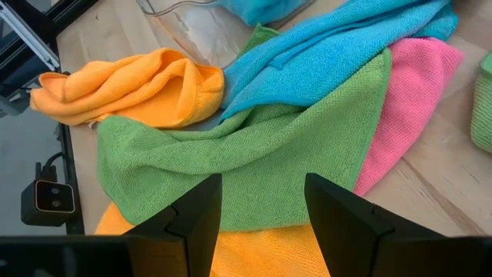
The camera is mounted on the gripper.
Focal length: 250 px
The green towel at (482, 105) and the blue towel at (262, 11) differ in distance from the gripper's fingertips, and the farther object is the blue towel.
Comparing the small microfiber towel at (154, 88) and the blue cloth at (296, 68), the object at the smaller distance from the gripper's fingertips is the blue cloth.
The pink towel at (427, 61) lies, in relation to the blue towel at (262, 11), on the right side of it in the image.
In distance from the camera, the pink towel at (427, 61) compared with the blue towel at (262, 11) is closer.
Toward the green towel at (482, 105), the pink towel at (427, 61) must move in the image in this vertical direction: down.
